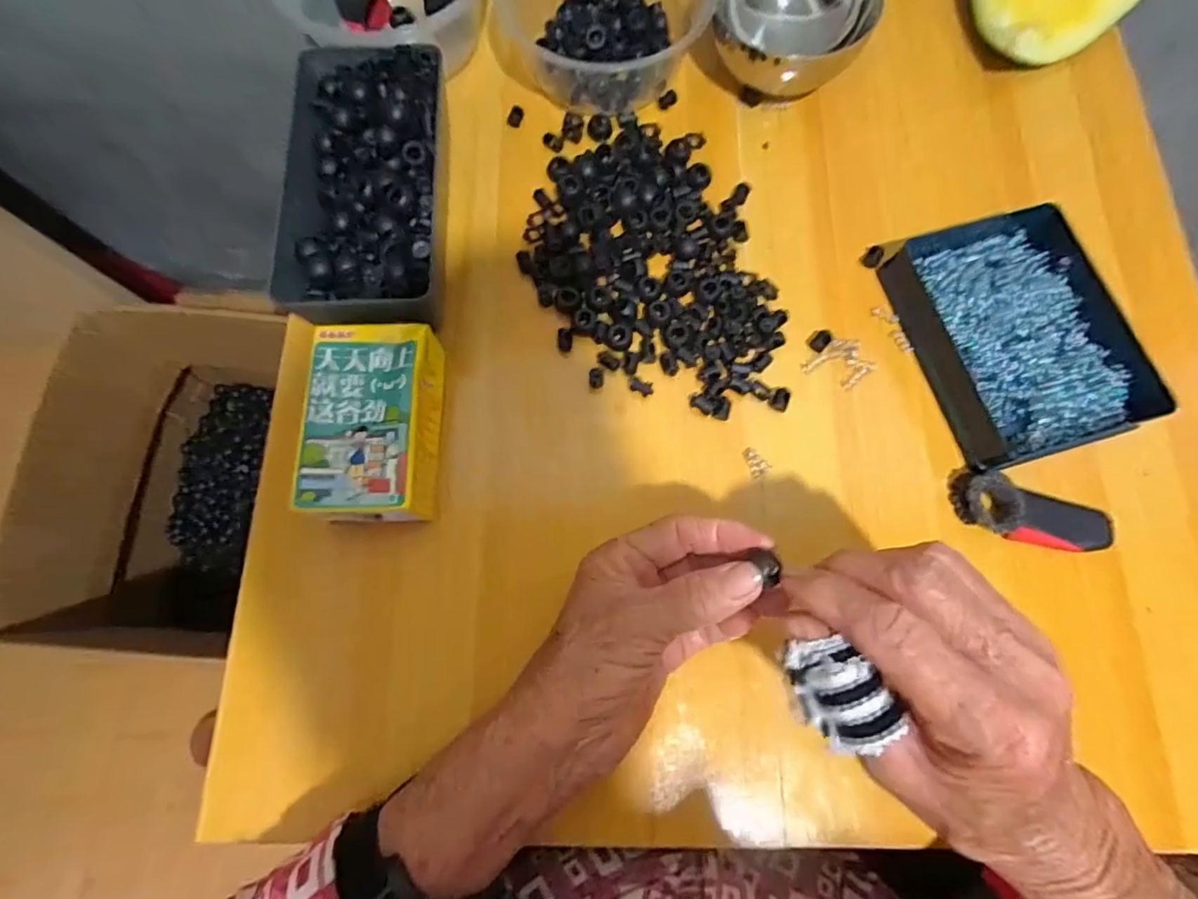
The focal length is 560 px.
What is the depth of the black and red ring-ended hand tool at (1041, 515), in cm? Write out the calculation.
Opposite edges: (948, 484), (1112, 544)
Actual size parallel to the image plane ≈ 10.0 cm
Apparent size = √((1112 − 948)² + (544 − 484)²) = 175 px
Distance = focal length × actual size ÷ apparent size = 560 × 10.0 ÷ 175 = 32.0 cm
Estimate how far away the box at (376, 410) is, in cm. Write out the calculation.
Opposite edges: (369, 324), (369, 521)
Actual size parallel to the image plane ≈ 11.2 cm
Apparent size = 521 − 324 = 197 px
Distance = focal length × actual size ÷ apparent size = 560 × 11.2 ÷ 197 = 31.8 cm
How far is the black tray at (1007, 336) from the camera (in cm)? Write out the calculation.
Opposite edges: (967, 222), (1075, 448)
Actual size parallel to the image plane ≈ 15.4 cm
Apparent size = √((1075 − 967)² + (448 − 222)²) = 250 px
Distance = focal length × actual size ÷ apparent size = 560 × 15.4 ÷ 250 = 34.5 cm
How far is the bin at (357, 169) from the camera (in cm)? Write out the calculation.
Opposite edges: (369, 49), (354, 323)
Actual size parallel to the image plane ≈ 17.2 cm
Apparent size = √((369 − 354)² + (323 − 49)²) = 274 px
Distance = focal length × actual size ÷ apparent size = 560 × 17.2 ÷ 274 = 35.2 cm
